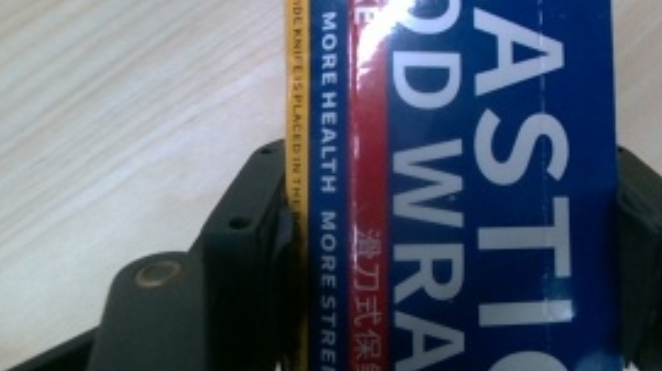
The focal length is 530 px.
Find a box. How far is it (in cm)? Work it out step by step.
Location: (453, 130)
Endpoints: (286, 142), (614, 139)
Apparent size = sqrt((614 - 286)^2 + (142 - 139)^2) = 328 px
Physical size: about 5.1 cm
Distance from the camera = focal length * physical size / apparent size = 530 * 5.1 / 328 = 8.2 cm
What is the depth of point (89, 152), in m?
0.158
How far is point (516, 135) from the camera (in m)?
0.080
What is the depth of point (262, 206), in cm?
7.6
